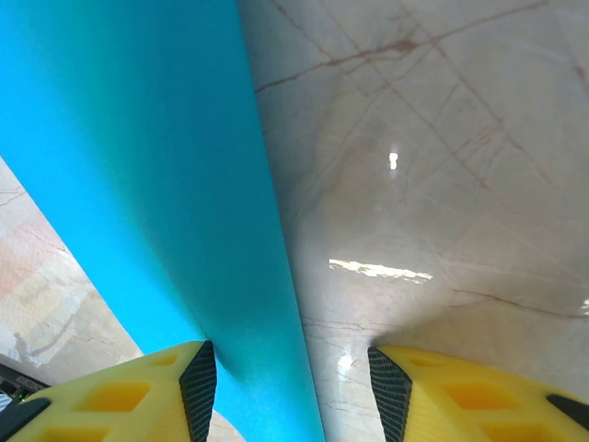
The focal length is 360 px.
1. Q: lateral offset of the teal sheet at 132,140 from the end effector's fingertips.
The horizontal offset in the image from the tool tip to the teal sheet at 132,140 is 3.2 cm left.
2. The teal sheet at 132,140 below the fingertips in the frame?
No.
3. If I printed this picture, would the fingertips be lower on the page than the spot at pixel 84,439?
No.
